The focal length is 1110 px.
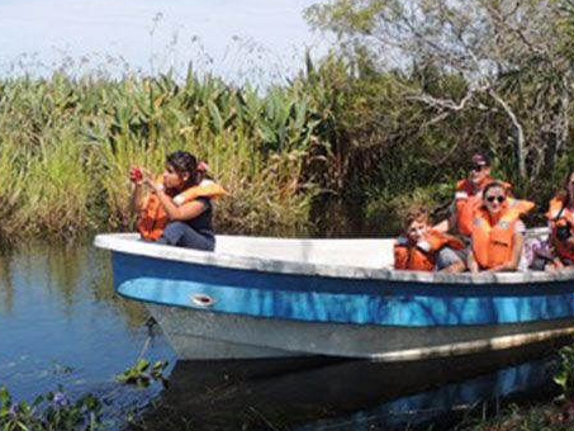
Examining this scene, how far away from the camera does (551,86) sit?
1633 centimetres

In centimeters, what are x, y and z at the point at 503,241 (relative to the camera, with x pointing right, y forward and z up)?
(185, 938, -22)

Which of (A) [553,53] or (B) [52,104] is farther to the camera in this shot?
(B) [52,104]

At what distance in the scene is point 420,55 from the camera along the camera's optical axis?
1773cm

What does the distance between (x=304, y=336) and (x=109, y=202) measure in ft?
25.6

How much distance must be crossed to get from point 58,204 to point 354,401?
27.7 ft

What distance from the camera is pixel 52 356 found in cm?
919

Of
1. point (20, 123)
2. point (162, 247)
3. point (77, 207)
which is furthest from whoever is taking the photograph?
point (20, 123)

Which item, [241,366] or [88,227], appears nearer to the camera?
[241,366]

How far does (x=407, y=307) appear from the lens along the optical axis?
874 centimetres

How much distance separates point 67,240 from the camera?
15.2 meters

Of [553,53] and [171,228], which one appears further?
[553,53]

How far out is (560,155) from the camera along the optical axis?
59.8 feet

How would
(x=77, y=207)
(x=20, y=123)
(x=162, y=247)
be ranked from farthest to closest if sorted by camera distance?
(x=20, y=123) > (x=77, y=207) > (x=162, y=247)

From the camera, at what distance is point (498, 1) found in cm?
1681

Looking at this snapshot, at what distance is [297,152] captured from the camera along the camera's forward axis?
1729 centimetres

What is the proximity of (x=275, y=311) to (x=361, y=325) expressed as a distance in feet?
2.49

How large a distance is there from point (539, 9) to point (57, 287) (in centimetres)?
866

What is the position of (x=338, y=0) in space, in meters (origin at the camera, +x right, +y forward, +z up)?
(0.86, 18.36, 3.59)

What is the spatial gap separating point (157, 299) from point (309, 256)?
2.49 meters

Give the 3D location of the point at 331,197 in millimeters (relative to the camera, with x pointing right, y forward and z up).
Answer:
(791, 19743, 328)

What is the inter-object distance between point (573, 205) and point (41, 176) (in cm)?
842

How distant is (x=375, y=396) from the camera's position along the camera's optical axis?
8290 mm
